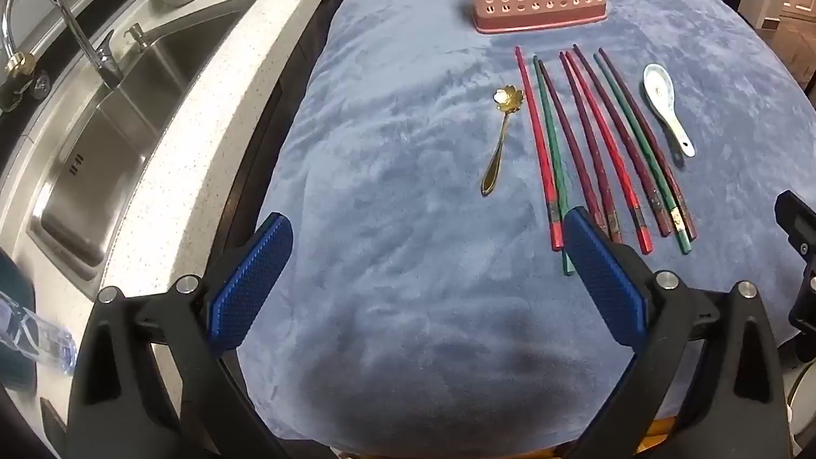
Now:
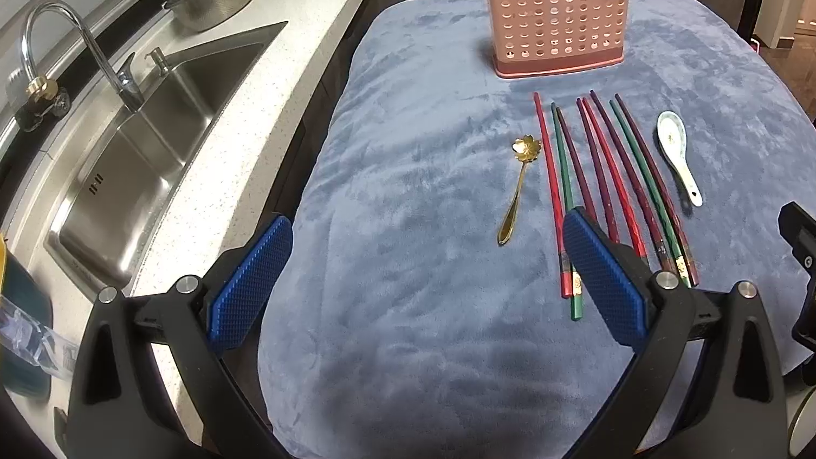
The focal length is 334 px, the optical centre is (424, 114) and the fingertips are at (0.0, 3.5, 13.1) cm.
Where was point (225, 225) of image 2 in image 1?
[198, 185]
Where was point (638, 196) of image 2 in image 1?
[627, 147]
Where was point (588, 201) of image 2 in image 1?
[575, 152]
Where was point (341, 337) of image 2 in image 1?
[317, 300]
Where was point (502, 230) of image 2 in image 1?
[485, 180]
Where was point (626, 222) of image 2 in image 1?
[615, 172]
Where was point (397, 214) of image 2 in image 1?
[375, 166]
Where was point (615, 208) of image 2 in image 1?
[604, 158]
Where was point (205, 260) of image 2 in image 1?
[177, 223]
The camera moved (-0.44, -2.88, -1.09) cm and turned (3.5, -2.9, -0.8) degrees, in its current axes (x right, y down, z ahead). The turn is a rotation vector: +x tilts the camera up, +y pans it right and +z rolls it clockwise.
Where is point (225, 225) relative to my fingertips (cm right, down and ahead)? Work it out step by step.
In image 1: (198, 185)
Lens distortion: too large to triangulate
Depth by eye ≈ 26.7 cm
Right of the camera ≈ -19.2 cm
Down from the camera ≈ 10.7 cm
From the fingertips = (right, down, depth) - fingertips = (-19.2, 10.7, 26.7) - (0.0, 3.5, 13.1) = (-19.2, 7.2, 13.6) cm
Between the fingers? no
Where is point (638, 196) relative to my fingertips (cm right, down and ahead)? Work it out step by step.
In image 1: (627, 147)
Lens distortion: too large to triangulate
Depth by eye ≈ 25.7 cm
Right of the camera ≈ 19.9 cm
Down from the camera ≈ 7.7 cm
From the fingertips = (right, down, depth) - fingertips = (19.9, 7.7, 25.7) - (0.0, 3.5, 13.1) = (19.9, 4.2, 12.6) cm
Between the fingers? no
